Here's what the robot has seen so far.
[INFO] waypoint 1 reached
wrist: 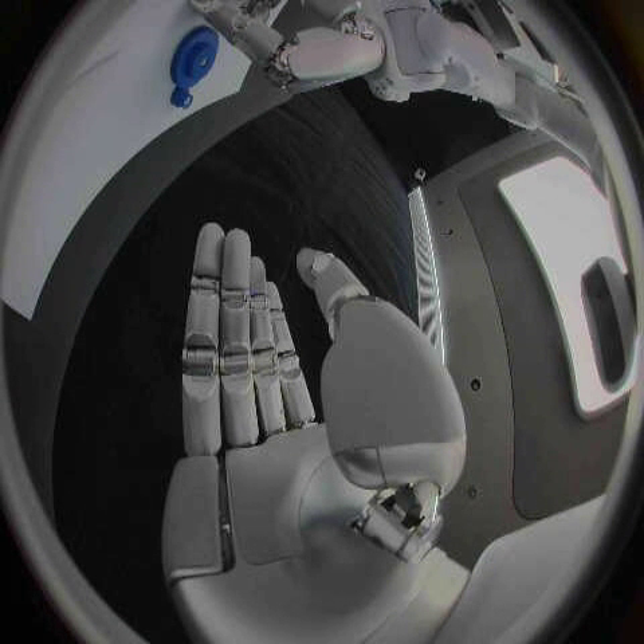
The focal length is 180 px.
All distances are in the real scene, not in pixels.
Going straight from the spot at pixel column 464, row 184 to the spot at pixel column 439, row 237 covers 0.79 metres.
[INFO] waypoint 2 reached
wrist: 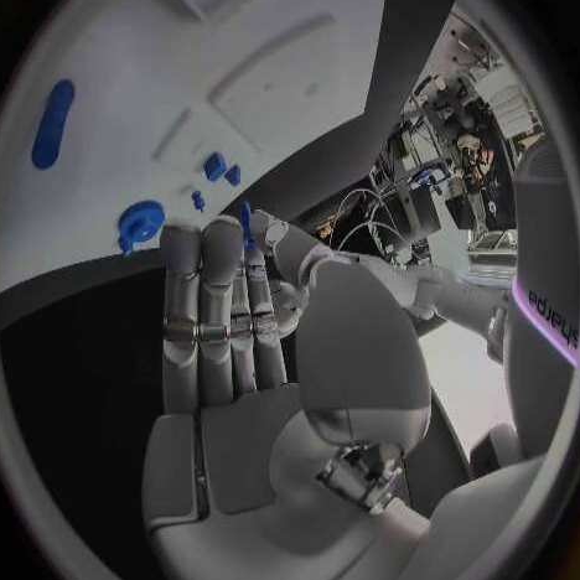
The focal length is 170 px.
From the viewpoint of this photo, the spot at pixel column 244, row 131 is 0.14 metres away.
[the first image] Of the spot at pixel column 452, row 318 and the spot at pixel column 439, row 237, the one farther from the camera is the spot at pixel column 439, row 237.
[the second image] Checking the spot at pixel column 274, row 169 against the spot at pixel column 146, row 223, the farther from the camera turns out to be the spot at pixel column 274, row 169.
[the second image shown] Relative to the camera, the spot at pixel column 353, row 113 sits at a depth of 0.18 metres.
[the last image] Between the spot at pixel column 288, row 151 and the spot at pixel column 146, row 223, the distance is 0.21 metres.
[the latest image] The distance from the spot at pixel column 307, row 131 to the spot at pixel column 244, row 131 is 0.10 metres.
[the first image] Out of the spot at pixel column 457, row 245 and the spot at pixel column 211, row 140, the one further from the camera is the spot at pixel column 457, row 245.
